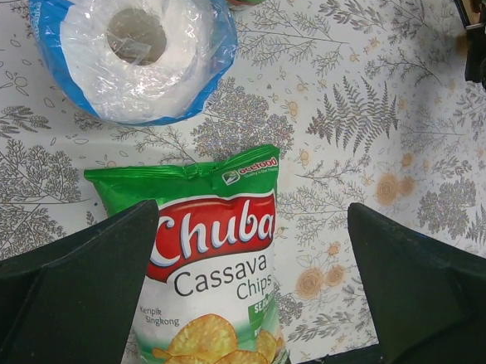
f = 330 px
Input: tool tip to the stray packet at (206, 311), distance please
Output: Roughly 14.6 cm
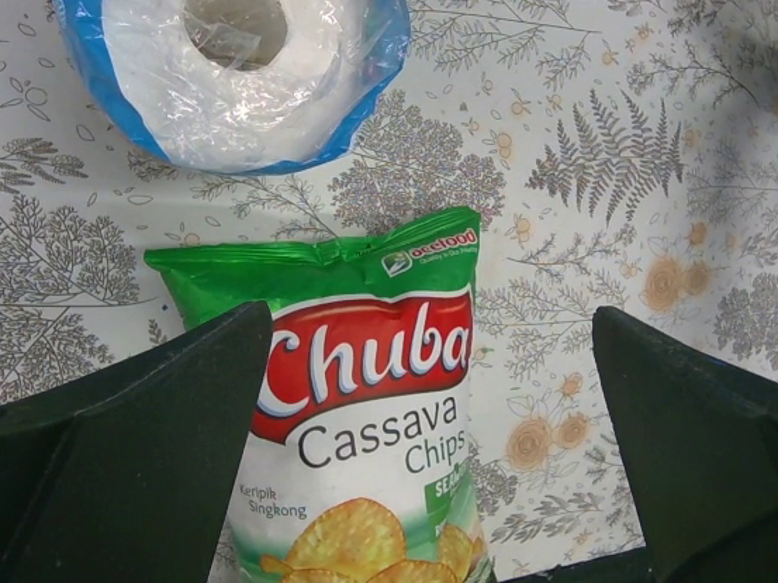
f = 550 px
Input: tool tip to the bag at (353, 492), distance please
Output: Roughly 14.4 cm
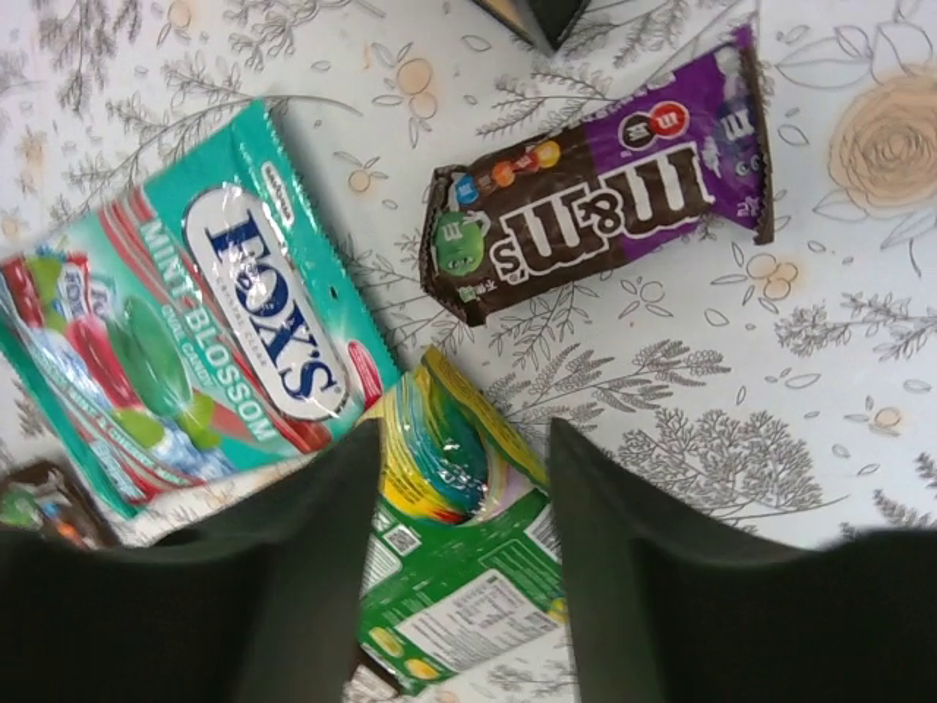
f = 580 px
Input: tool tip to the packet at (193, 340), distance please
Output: Roughly 13.8 cm
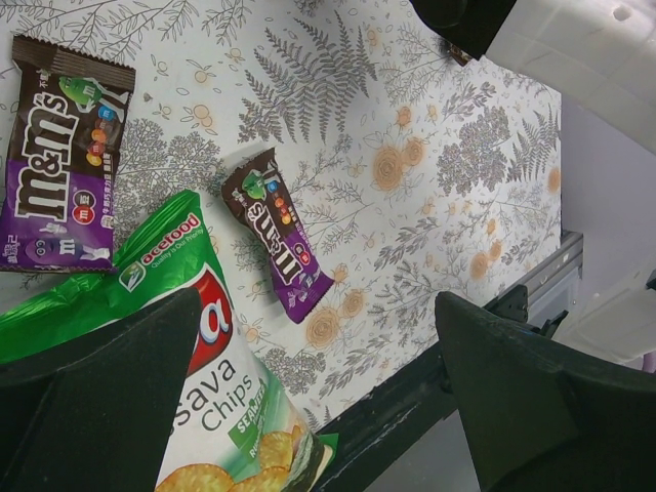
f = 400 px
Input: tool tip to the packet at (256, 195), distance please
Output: Roughly 17.4 cm
